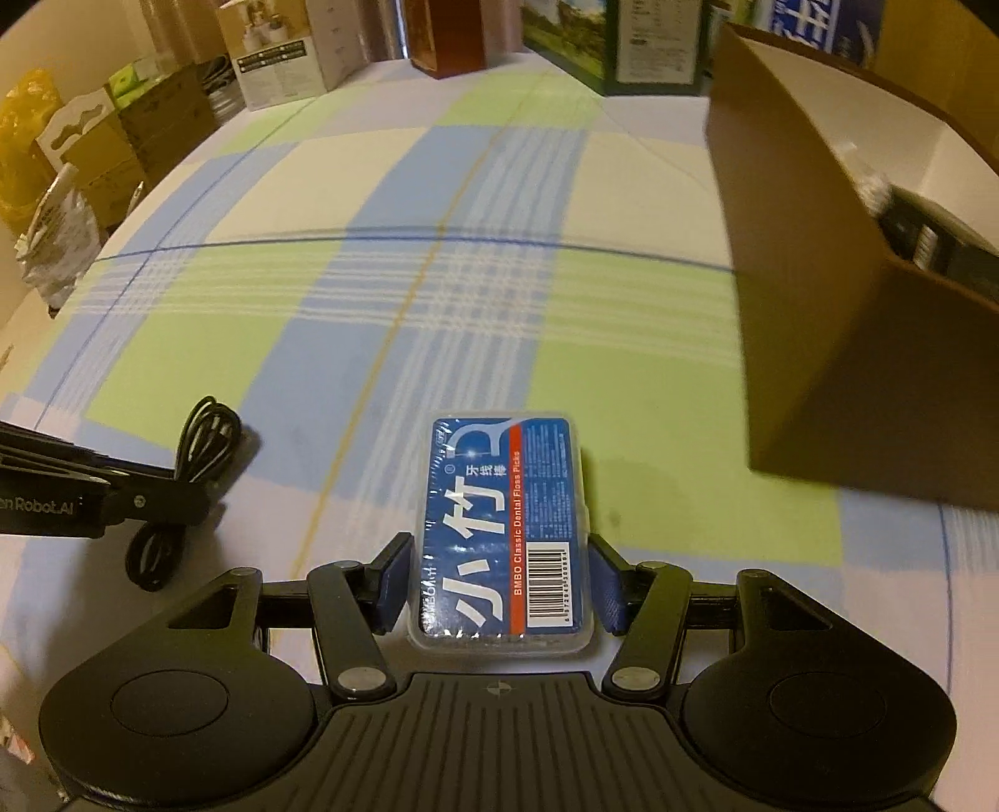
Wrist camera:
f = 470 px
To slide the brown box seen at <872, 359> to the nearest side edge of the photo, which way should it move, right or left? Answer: right
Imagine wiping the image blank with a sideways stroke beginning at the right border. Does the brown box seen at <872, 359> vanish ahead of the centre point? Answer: yes
